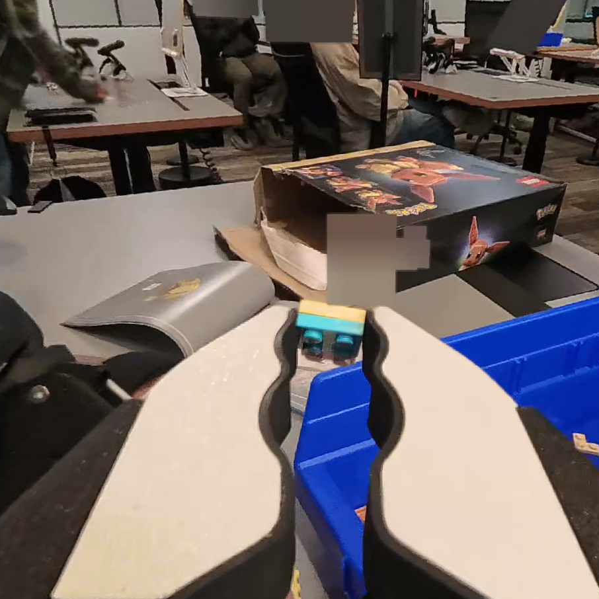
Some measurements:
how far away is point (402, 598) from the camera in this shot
About 6.8 centimeters
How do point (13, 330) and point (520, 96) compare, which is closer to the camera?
Point (13, 330)
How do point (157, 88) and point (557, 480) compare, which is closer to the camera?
Point (557, 480)
